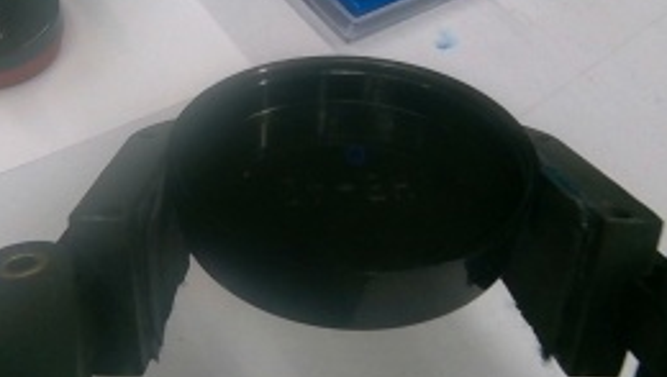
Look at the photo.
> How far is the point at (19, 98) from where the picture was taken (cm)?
I'd estimate 18.2 cm.
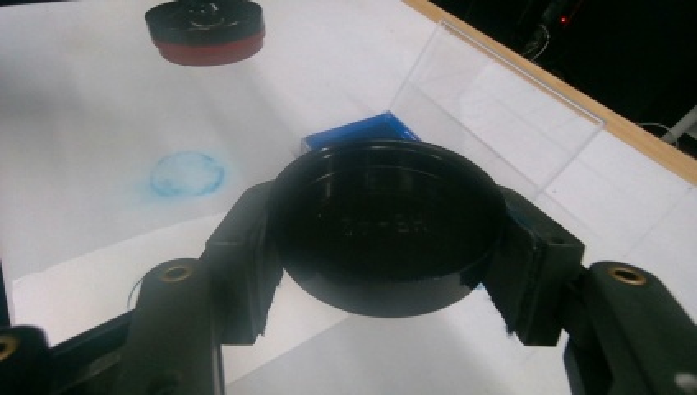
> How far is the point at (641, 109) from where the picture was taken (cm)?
I'd estimate 141.3 cm.
